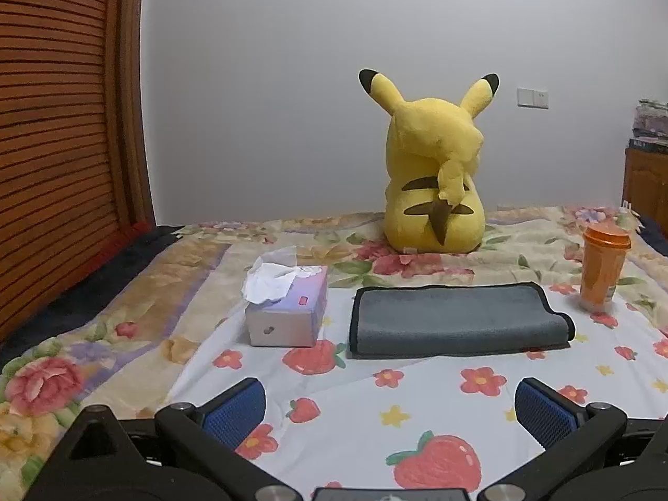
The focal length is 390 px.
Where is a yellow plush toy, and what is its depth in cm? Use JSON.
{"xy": [434, 176], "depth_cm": 81.3}
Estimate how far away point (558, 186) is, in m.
1.84
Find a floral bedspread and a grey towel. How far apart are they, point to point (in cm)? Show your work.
Floral bedspread: pixel (150, 306), depth ≈ 57.9 cm
Grey towel: pixel (455, 320), depth ≈ 53.1 cm
Offset in the image plane ≈ 50.6 cm
Depth offset = 57.9 − 53.1 = 4.8 cm
Total distance = √(offset in the image plane² + depth offset²) = √(50.6² + 4.8²) = 50.8 cm
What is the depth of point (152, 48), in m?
1.38
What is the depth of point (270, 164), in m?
1.71
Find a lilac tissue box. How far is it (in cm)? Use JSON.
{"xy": [288, 314], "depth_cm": 47.3}
